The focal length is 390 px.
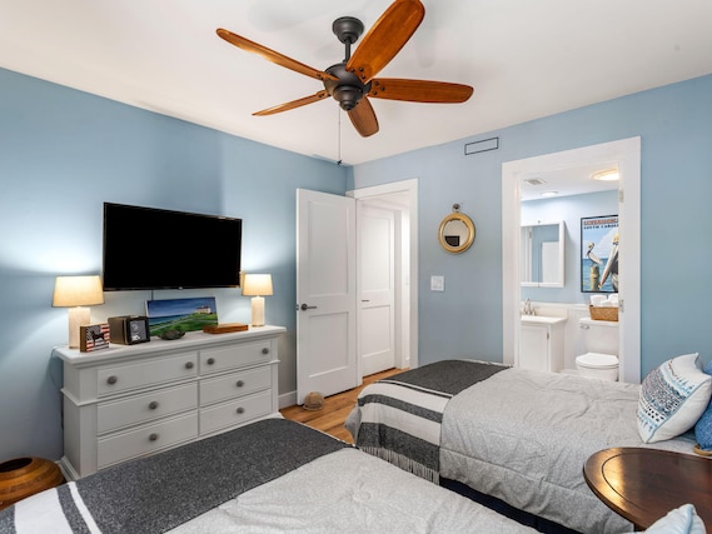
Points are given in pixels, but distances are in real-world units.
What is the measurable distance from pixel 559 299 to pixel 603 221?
1.02 metres

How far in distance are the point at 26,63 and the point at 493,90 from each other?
9.20 feet

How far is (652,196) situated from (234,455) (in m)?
2.85

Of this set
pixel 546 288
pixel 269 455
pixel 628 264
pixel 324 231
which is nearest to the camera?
pixel 269 455

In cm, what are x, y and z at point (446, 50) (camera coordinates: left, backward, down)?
(-49, -206, -116)

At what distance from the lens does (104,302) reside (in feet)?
8.67

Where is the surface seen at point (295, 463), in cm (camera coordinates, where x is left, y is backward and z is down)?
(20, -131, 66)

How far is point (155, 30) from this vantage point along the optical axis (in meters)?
1.93

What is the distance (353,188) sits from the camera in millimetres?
4350

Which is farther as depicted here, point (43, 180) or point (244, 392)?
point (244, 392)

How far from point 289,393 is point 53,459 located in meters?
1.79

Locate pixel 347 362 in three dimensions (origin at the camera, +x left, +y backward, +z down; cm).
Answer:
(9, -414, 102)

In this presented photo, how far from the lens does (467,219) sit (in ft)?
11.0

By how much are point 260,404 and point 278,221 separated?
166 centimetres

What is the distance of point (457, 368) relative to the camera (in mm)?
2593

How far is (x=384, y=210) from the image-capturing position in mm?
4996

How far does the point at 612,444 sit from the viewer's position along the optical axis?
1465mm

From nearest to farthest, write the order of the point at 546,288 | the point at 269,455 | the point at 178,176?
the point at 269,455 < the point at 178,176 < the point at 546,288

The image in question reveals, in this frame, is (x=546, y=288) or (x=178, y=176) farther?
(x=546, y=288)

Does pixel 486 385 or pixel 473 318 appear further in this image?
pixel 473 318

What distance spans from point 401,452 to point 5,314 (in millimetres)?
2408

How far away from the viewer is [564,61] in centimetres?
216

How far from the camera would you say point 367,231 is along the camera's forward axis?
4.80m
